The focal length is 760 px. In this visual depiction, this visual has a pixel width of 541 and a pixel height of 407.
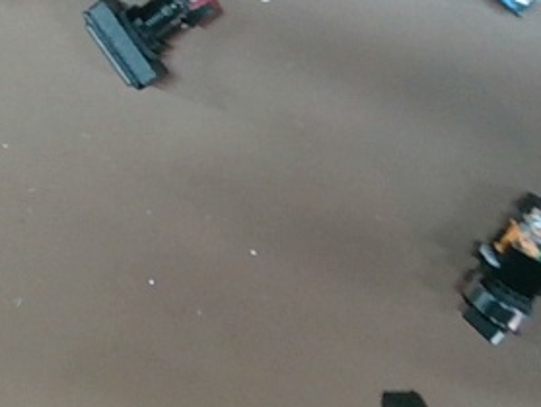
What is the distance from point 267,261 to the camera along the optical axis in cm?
44.7

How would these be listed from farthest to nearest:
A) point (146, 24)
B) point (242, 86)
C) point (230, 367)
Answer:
point (230, 367)
point (242, 86)
point (146, 24)

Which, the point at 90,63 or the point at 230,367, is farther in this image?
the point at 230,367

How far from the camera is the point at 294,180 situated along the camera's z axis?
427mm

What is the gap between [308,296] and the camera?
450 millimetres

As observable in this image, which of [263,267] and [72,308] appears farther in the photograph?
[72,308]

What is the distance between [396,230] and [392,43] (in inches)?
4.10

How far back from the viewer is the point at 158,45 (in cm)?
39.0

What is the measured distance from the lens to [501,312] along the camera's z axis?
0.41 metres

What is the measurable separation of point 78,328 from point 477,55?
0.959 feet

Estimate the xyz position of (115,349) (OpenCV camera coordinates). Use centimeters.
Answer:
(-10.0, 9.3, 48.4)

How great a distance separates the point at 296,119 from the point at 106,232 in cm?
13.8

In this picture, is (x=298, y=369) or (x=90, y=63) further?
(x=298, y=369)

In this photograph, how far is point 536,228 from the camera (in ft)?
1.28

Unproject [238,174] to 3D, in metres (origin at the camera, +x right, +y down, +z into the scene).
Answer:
(-0.019, -0.017, 0.431)

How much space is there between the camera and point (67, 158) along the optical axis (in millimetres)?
444

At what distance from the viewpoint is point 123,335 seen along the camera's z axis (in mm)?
480

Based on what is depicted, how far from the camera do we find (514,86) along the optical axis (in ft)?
1.29

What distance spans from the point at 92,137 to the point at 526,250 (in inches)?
9.67

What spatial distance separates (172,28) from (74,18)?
64 mm

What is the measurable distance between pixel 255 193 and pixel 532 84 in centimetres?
15.8

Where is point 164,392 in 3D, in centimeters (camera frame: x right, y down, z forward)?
(-6.9, 12.0, 48.9)

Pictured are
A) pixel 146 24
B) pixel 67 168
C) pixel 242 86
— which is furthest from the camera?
pixel 67 168
